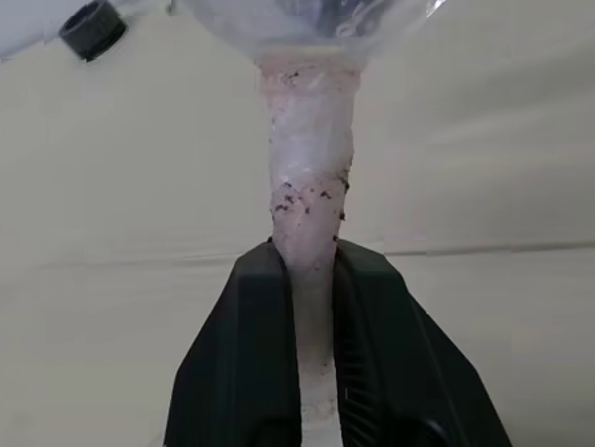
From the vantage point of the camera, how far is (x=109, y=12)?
20.48 inches

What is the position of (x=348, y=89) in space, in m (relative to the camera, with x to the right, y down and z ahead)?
(0.008, -0.020, 0.079)

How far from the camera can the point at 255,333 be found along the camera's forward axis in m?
0.068

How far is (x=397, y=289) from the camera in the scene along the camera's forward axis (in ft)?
0.259

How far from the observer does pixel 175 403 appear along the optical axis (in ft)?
0.207

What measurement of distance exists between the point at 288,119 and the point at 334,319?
0.034 m

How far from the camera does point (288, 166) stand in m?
0.080

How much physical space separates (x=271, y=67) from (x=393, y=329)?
4.2 centimetres

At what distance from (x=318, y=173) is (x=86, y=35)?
0.542 meters

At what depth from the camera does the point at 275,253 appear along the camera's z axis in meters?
0.087

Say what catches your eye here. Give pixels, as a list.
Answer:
- wine glass (308, 176)

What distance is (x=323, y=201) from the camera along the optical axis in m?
0.081

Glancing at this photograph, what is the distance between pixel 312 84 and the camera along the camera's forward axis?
0.255ft

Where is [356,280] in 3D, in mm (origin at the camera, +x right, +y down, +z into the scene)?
(9, 8, 80)
